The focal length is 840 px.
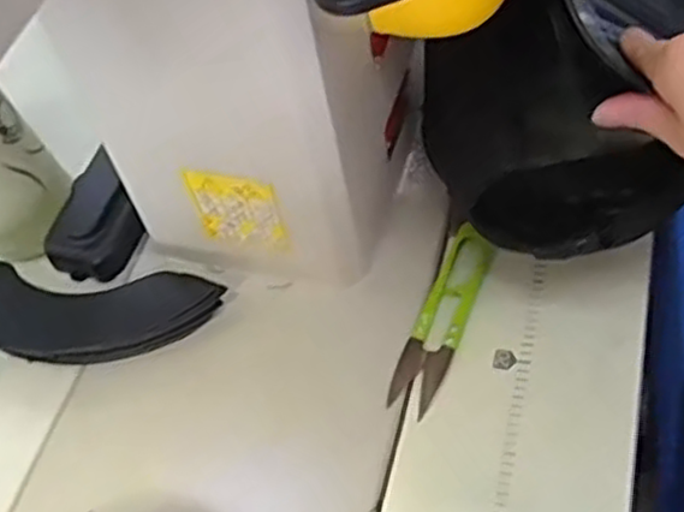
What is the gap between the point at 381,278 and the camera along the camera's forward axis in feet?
1.563

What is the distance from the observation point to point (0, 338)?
0.485 meters

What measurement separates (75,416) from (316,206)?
0.175 metres

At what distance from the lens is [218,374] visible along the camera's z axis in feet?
1.526

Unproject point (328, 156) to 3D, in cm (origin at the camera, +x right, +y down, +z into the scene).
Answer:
(-0.6, -4.7, 39.5)

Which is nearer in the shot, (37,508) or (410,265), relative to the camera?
(37,508)

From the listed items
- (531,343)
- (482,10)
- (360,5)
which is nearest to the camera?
(360,5)

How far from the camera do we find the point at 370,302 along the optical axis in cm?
46.9

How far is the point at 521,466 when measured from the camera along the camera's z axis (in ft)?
1.342

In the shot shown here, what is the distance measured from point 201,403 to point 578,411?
195mm

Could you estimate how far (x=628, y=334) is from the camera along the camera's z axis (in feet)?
1.417

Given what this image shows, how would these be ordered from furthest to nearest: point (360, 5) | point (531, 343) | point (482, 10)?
point (531, 343) > point (482, 10) > point (360, 5)

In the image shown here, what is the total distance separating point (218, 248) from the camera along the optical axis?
480 mm

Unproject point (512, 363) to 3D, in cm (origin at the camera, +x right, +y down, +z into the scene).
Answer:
(8.9, 5.6, 44.1)

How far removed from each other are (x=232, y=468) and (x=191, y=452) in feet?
0.078

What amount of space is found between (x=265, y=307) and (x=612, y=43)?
0.235 metres

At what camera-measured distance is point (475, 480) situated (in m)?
0.411

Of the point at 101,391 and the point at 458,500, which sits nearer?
the point at 458,500

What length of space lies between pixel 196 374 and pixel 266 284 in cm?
6.4

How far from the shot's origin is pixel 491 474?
0.411 meters

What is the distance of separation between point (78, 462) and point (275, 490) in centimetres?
10.6

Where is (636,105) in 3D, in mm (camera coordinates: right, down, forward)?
(137, -70, 385)
